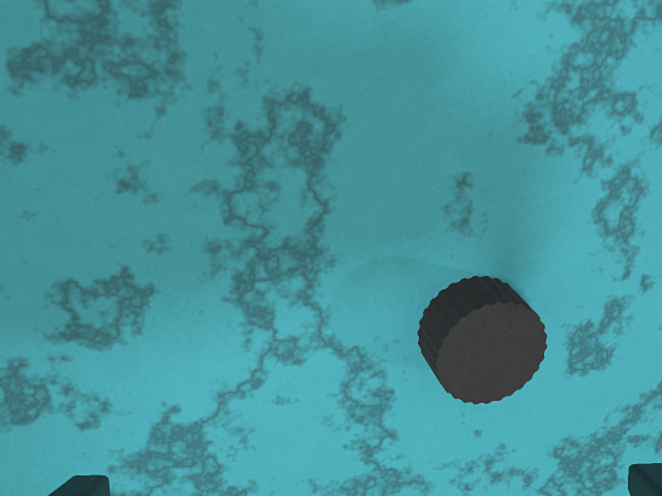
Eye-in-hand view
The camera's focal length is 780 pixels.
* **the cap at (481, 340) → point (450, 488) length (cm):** 6.8
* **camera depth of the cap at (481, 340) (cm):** 21.0
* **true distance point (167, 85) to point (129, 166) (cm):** 2.1
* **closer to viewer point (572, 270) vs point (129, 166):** point (129, 166)
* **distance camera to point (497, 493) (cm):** 25.8
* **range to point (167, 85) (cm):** 17.8
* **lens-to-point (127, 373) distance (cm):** 20.7
